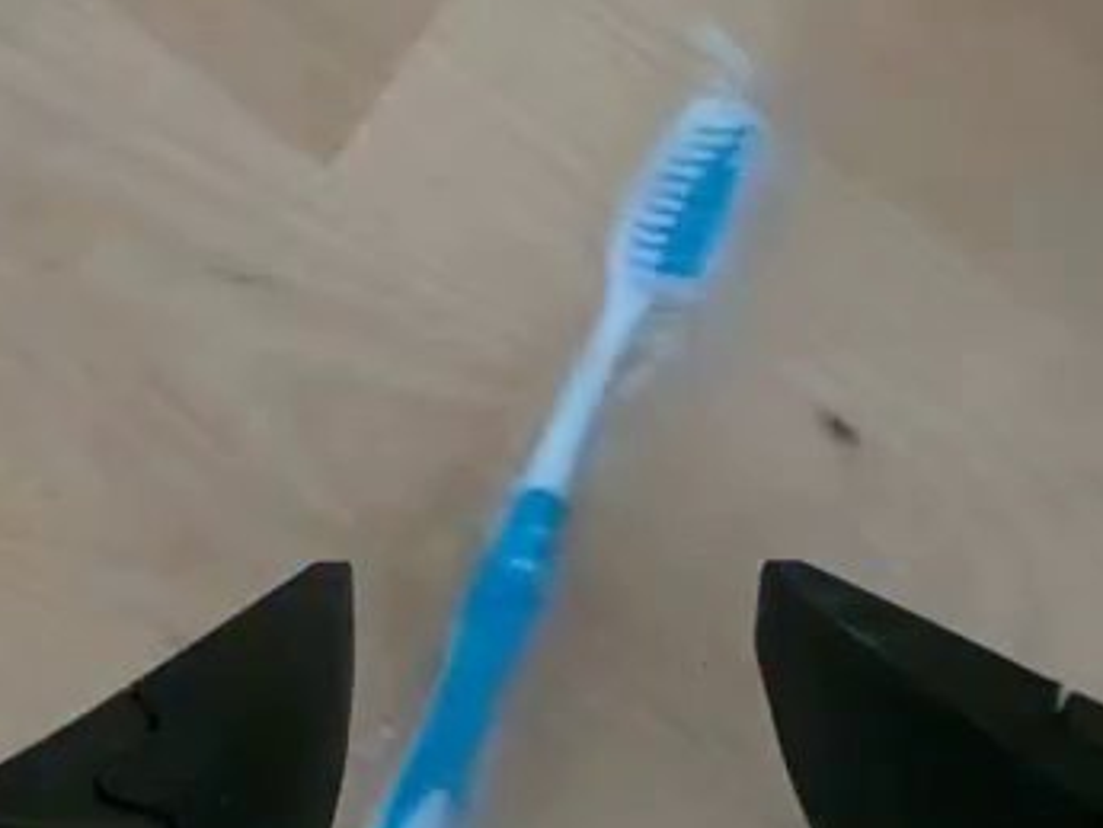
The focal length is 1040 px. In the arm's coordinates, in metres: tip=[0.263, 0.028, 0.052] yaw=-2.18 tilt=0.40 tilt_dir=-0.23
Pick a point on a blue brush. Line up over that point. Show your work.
Blue brush: at (554, 497)
Where the gripper would land: (578, 540)
Offset right in the image ≈ -0.004 m
Offset up in the image ≈ 0.007 m
Image right, in the arm's axes = (cos(yaw), sin(yaw)) = (cos(-2.18), sin(-2.18)) = (-0.572, -0.820)
Image up, in the arm's axes = (-sin(yaw), cos(yaw)) = (0.820, -0.572)
Move = offset right × image right + offset up × image up = -0.004 × (-0.572, -0.820) + 0.007 × (0.820, -0.572) = (0.008, -0.001) m
Target = tip + move = (0.263, 0.028) + (0.008, -0.001) = (0.271, 0.027) m
Length of the move = √(0.008² + (-0.001)²) = 0.008 m
Lined up before moving (within 0.02 m)? 0.008 < 0.02, so yes
